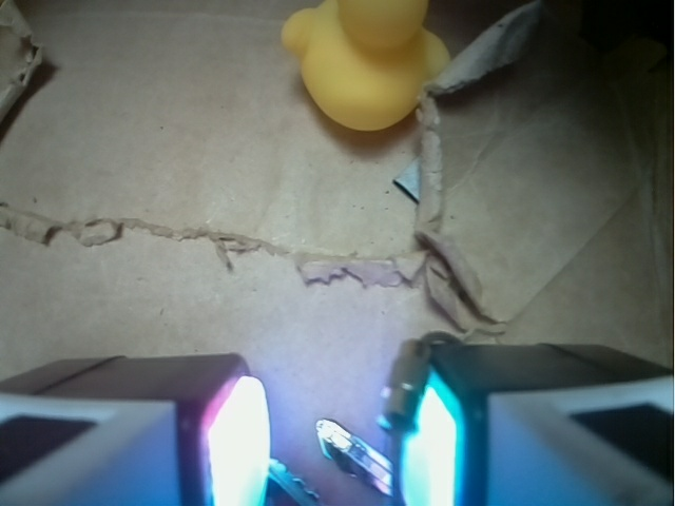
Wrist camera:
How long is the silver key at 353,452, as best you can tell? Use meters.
0.017 meters.

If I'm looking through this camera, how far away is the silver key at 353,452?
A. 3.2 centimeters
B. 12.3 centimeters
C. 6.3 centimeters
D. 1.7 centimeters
C

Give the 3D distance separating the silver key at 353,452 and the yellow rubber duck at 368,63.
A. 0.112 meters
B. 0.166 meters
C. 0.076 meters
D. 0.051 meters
C

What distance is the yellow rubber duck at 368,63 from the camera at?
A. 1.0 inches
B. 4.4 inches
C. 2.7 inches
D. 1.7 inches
C

